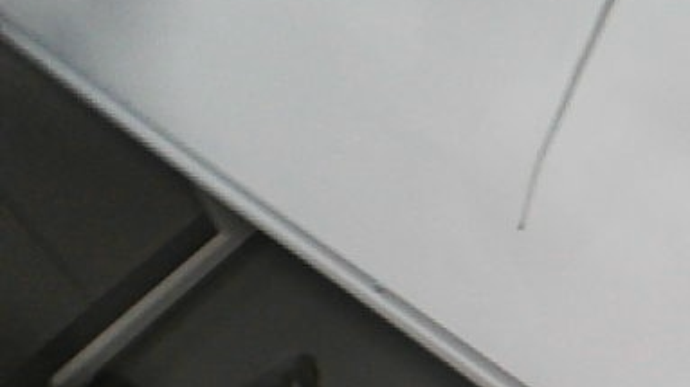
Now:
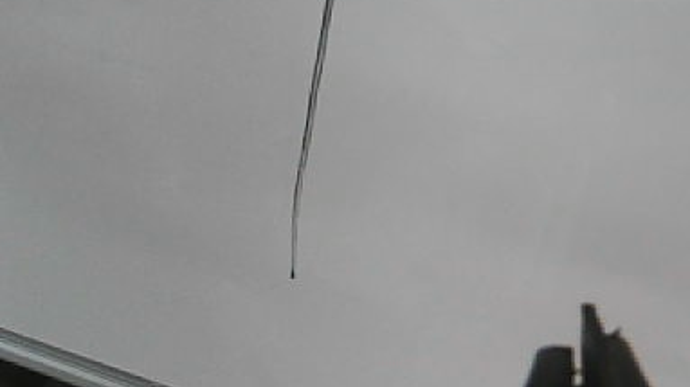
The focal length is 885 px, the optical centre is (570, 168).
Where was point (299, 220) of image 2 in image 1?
[539, 179]
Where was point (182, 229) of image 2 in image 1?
[431, 154]
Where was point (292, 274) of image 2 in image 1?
[520, 226]
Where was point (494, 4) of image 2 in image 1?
out of view
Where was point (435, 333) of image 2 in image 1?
[642, 321]
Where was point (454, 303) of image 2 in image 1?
[668, 301]
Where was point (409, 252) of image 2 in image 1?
[636, 241]
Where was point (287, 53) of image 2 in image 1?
[565, 21]
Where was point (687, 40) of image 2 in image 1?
out of view
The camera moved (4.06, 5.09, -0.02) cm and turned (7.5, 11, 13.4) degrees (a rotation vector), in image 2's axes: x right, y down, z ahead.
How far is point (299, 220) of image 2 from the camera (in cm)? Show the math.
In image 1: (539, 179)
Lens distortion: small
With the camera's turn undone = (539, 179) rotated by (-7.5, -11, -13.4) degrees = (383, 324)
Parallax in y = 324 - 220 = 104 px
Pixels from centre = 324 - 168 = 156 px
Depth = (focal length * move down - pixels from centre * move ahead) / parallax = (885 * 5.09 - 156 * (-0.02)) / 104 = (4504.65 - (-3.12)) / 104 = 4507.77 / 104 = 43.3 cm
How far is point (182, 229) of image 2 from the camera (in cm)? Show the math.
In image 1: (431, 154)
Lens distortion: small
With the camera's turn undone = (431, 154) rotated by (-7.5, -11, -13.4) degrees = (263, 327)
Parallax in y = 327 - 229 = 98 px
Pixels from centre = 327 - 168 = 159 px
Depth = (focal length * move down - pixels from centre * move ahead) / parallax = (885 * 5.09 - 159 * (-0.02)) / 98 = (4504.65 - (-3.18)) / 98 = 4507.83 / 98 = 46.0 cm
